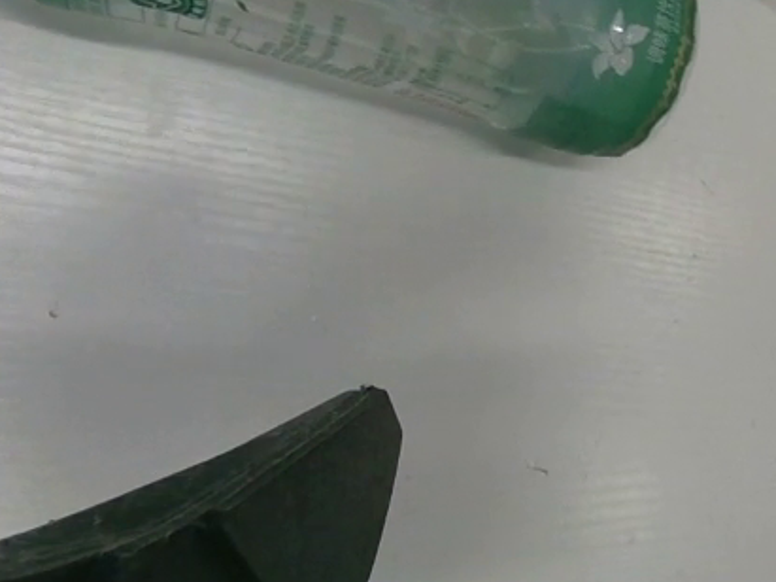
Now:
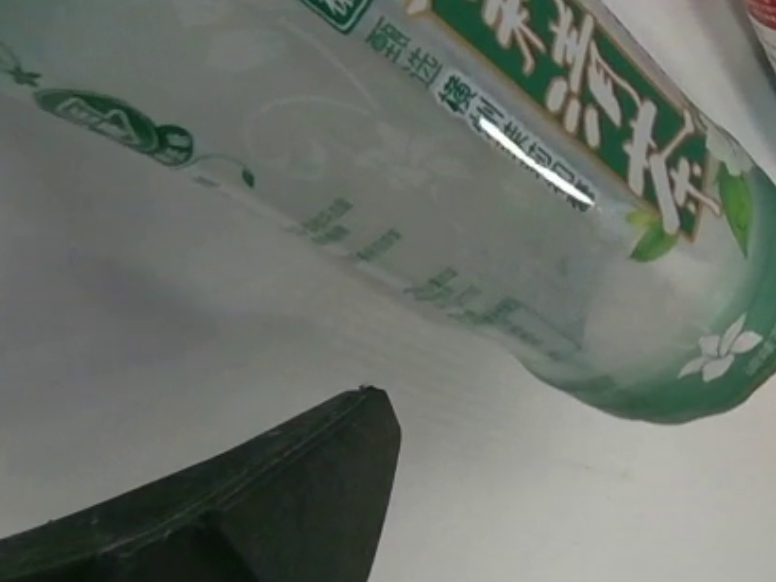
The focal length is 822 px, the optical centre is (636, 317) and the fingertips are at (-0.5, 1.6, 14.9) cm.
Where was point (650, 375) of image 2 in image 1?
[571, 81]
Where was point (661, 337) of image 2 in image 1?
[559, 45]
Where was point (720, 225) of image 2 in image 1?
out of view
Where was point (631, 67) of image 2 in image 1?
out of view
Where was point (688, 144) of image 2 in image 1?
out of view
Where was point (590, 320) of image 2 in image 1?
[501, 48]
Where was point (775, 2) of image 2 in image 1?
out of view
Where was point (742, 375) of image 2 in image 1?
[651, 64]
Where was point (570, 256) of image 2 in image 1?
out of view
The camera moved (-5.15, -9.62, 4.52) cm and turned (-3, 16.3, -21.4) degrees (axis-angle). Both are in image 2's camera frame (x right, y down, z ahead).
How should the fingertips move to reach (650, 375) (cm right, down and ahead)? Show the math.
Match in image 1: (571, 81)
Lens distortion: small
Without the rotation = (571, 81) rotated by (3, -16.3, 21.4) degrees = (435, -32)
Parallax in y = -32 - 375 = -407 px
Pixels from centre = -32 - 317 = -349 px
Depth = (focal length * move down - pixels from centre * move ahead) / parallax = (822 * (-9.62) - (-349) * 4.52) / (-407) = (-7907.64 - (-1577.48)) / (-407) = -6330.16 / (-407) = 15.6 cm
Right of the camera = (x - centre x) * depth / focal length = (650 - 636) * 15.6 / 822 = 0.3 cm
Down from the camera = (y - centre y) * depth / focal length = (375 - 317) * 15.6 / 822 = 1.1 cm
From the fingertips = (right, down, depth) - fingertips = (0.3, 1.1, 15.6) - (-0.5, 1.6, 14.9) = (0.8, -0.5, 0.7) cm
If I closed now, would that point be between the fingertips? maybe
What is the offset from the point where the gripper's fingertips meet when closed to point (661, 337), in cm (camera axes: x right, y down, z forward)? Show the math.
Match in image 1: (559, 45)
Lens distortion: small
Without the rotation = (559, 45) rotated by (3, -16.3, 21.4) degrees = (436, -74)
Parallax in y = -74 - 337 = -411 px
Pixels from centre = -74 - 317 = -391 px
Depth = (focal length * move down - pixels from centre * move ahead) / parallax = (822 * (-9.62) - (-391) * 4.52) / (-411) = (-7907.64 - (-1767.32)) / (-411) = -6140.32 / (-411) = 14.9 cm
Right of the camera = (x - centre x) * depth / focal length = (661 - 636) * 14.9 / 822 = 0.5 cm
Down from the camera = (y - centre y) * depth / focal length = (337 - 317) * 14.9 / 822 = 0.4 cm
From the fingertips = (right, down, depth) - fingertips = (0.5, 0.4, 14.9) - (-0.5, 1.6, 14.9) = (1.0, -1.2, 0.0) cm
If I closed now, would that point be between the fingertips? maybe
